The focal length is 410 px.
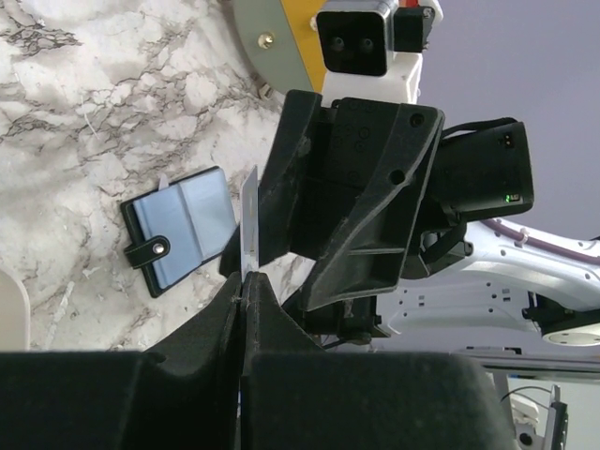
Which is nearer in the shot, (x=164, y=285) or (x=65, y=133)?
(x=65, y=133)

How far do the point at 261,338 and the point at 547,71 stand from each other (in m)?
0.810

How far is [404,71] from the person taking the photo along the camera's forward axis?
242mm

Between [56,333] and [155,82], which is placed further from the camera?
[155,82]

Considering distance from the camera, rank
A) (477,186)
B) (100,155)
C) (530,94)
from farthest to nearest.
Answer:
(530,94)
(100,155)
(477,186)

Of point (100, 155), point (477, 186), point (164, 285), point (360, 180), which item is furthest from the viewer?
point (164, 285)

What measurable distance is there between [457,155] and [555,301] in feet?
0.841

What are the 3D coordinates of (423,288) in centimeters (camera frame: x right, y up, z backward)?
(16.9, -8.8, -57.7)

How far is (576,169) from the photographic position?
743 mm

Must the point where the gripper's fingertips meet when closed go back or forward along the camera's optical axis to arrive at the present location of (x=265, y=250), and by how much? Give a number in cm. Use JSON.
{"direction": "forward", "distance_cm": 7.7}

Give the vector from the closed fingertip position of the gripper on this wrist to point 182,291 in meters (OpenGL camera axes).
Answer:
(-0.112, -0.054, -0.296)

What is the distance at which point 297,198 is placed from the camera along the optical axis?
24.5 cm

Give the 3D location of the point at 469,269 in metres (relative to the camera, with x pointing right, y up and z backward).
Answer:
(0.157, -0.042, -0.393)

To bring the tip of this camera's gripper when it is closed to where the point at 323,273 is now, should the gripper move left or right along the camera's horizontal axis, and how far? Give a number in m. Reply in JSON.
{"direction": "right", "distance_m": 0.030}

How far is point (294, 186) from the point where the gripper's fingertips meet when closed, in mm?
100

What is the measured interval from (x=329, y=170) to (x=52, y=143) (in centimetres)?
23.9

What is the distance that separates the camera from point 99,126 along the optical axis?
1.206 ft

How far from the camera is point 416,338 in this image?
93.3 centimetres

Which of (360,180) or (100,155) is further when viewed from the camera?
(100,155)

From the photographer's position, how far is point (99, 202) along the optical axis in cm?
35.9

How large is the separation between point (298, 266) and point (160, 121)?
0.362 m

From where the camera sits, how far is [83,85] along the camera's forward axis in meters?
0.355

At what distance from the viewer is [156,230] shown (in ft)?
1.322

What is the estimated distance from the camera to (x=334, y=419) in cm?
3.1

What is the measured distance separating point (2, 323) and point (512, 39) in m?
0.825

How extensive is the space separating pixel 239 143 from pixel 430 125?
0.408 m

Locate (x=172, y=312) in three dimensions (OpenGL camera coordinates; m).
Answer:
(-0.138, -0.095, -0.429)
